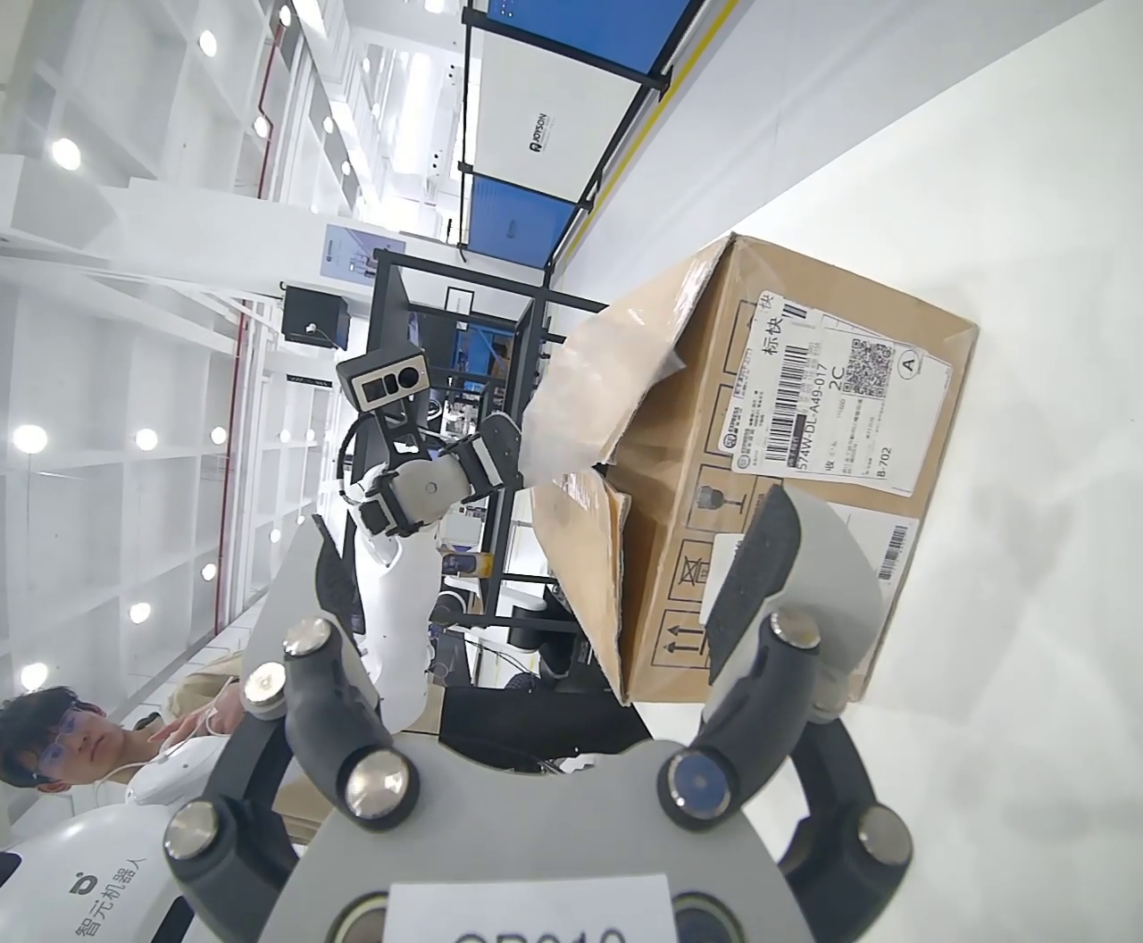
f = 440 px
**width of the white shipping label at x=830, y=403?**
About 8.3 centimeters

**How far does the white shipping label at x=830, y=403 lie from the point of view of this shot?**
About 21.9 centimeters

